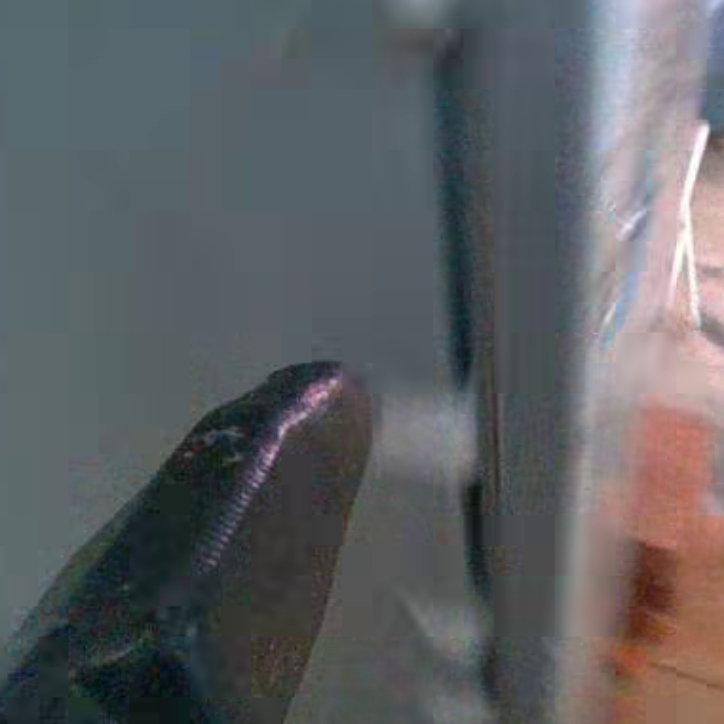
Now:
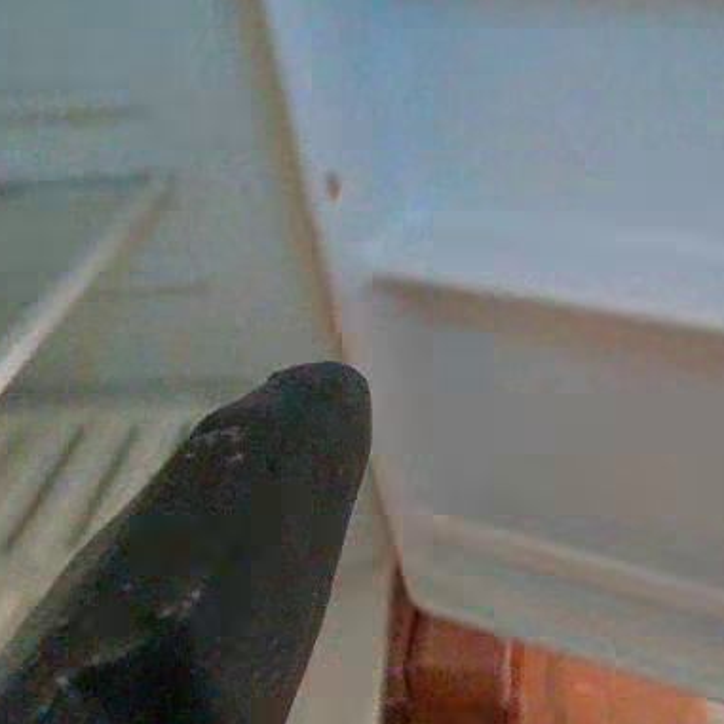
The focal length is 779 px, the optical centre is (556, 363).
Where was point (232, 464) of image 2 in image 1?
on the gripper
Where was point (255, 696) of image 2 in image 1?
on the gripper
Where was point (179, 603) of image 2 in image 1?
on the gripper
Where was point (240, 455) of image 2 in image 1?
on the gripper
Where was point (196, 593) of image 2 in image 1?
on the gripper
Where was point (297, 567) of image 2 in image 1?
on the gripper
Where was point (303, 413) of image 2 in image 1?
on the gripper
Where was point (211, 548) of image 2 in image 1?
on the gripper
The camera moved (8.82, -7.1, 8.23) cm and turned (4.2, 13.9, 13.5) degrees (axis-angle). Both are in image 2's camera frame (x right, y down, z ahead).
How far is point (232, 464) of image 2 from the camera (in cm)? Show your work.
Match in image 1: it moves with the camera, so can't triangulate
Estimated depth: about 7.2 cm
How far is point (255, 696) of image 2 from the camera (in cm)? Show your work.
Match in image 1: it moves with the camera, so can't triangulate
Estimated depth: about 7.1 cm
